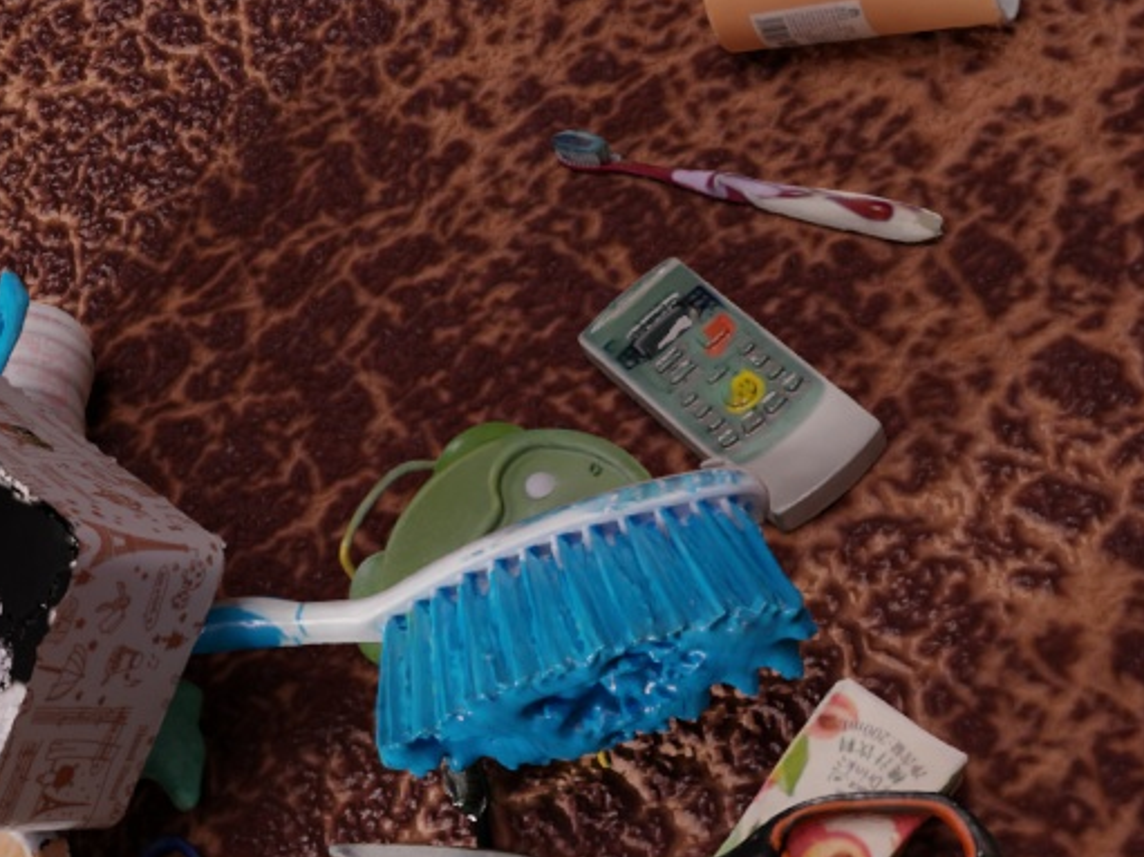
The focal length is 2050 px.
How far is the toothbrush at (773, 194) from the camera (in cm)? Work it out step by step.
Edges: (552, 144), (942, 231)
Real size parallel to the image plane ≈ 17.0 cm
Size in pixels = √((942 - 552)² + (231 - 144)²) = 400 px
Depth = focal length · real size / size in pixels = 2050 · 17.0 / 400 = 87.1 cm
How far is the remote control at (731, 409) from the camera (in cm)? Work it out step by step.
Edges: (621, 293), (847, 492)
Real size parallel to the image plane ≈ 12.2 cm
Size in pixels = √((847 - 621)² + (492 - 293)²) = 301 px
Depth = focal length · real size / size in pixels = 2050 · 12.2 / 301 = 83.1 cm
